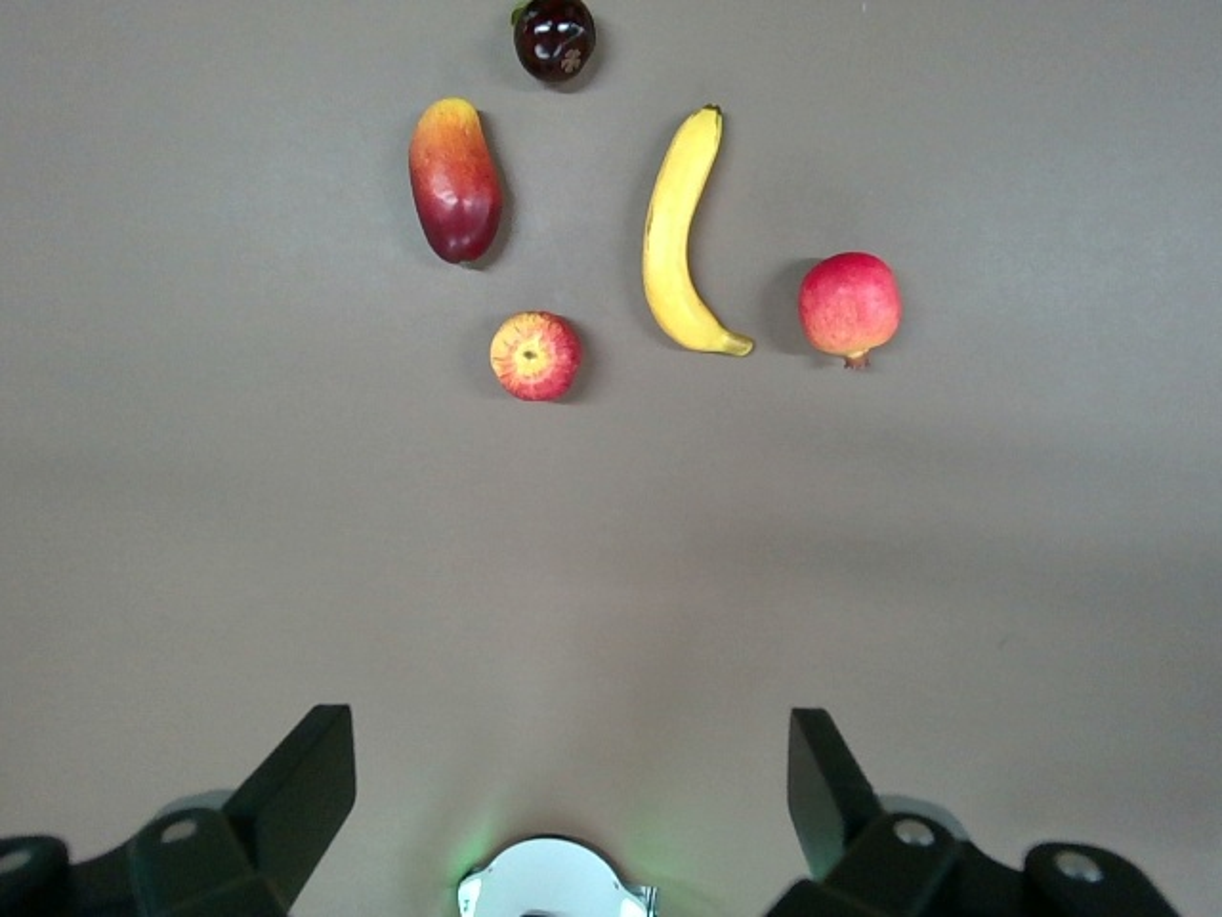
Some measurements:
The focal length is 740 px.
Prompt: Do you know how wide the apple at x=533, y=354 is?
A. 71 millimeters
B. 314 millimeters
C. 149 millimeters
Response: A. 71 millimeters

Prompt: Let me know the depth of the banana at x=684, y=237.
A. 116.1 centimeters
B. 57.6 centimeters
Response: B. 57.6 centimeters

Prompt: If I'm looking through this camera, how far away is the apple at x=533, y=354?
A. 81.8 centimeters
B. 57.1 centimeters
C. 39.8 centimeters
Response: B. 57.1 centimeters

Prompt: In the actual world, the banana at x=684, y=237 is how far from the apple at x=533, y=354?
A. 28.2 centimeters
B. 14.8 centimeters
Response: B. 14.8 centimeters

